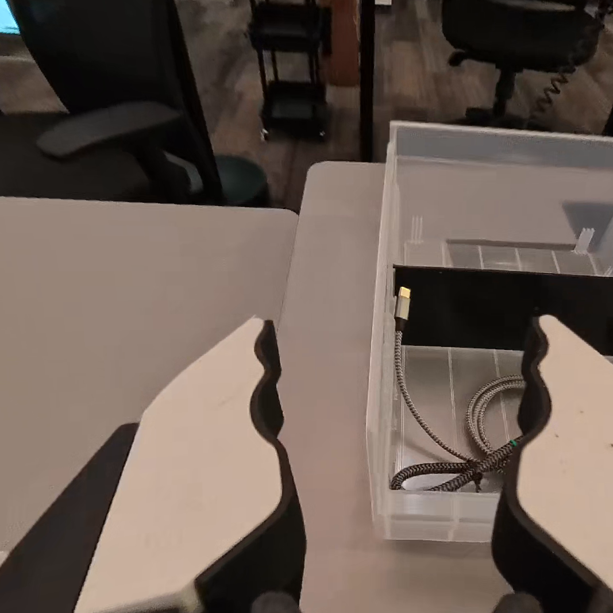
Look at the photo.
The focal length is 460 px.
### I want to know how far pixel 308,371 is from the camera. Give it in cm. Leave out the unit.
33.1

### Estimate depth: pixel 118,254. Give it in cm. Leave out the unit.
53.5

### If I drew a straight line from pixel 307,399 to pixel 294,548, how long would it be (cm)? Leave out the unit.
24.1

